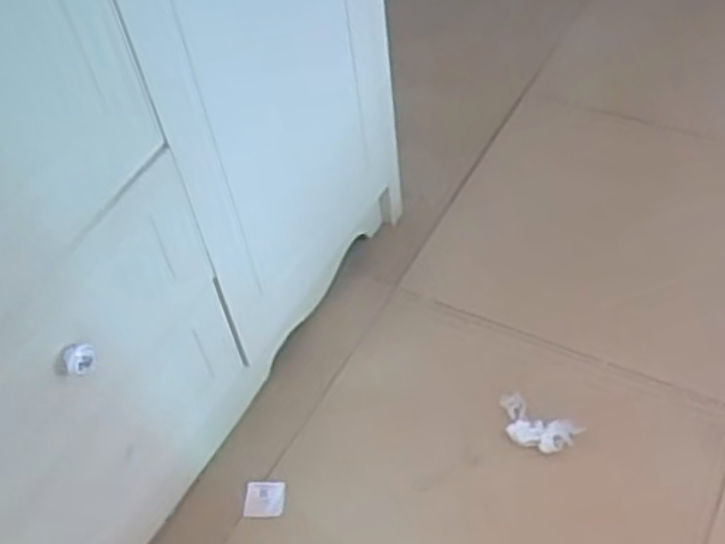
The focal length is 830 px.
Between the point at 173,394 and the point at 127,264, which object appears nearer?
the point at 127,264

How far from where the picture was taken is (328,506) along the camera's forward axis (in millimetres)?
1223

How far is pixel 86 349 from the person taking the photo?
2.923ft

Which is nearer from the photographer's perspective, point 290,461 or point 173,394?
point 173,394

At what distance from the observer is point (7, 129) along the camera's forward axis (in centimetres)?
81.7

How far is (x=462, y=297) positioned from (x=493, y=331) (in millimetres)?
115

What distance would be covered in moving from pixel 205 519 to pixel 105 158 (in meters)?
0.601

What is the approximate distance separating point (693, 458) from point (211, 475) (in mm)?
717

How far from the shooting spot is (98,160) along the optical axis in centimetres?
88.2

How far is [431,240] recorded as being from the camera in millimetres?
1541

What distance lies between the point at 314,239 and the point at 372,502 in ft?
1.562

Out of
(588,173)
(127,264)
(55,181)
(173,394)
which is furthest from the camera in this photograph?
(588,173)

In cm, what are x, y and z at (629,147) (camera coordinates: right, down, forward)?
(52.7, -24.6, 165.5)

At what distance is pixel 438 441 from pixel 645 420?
12.44 inches

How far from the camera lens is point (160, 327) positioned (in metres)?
1.060

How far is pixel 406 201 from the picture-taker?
1.548m

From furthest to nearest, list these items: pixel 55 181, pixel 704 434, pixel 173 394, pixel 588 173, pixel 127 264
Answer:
pixel 588 173
pixel 704 434
pixel 173 394
pixel 127 264
pixel 55 181

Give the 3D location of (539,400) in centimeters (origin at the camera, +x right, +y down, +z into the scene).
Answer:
(27.6, 20.1, 130.5)

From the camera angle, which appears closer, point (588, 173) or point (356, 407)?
point (356, 407)

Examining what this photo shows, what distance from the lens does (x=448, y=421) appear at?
1292 millimetres

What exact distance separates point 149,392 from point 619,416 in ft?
2.311

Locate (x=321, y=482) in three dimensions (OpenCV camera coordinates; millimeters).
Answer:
(-61, 315, 1247)

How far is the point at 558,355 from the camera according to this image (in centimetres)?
136.0
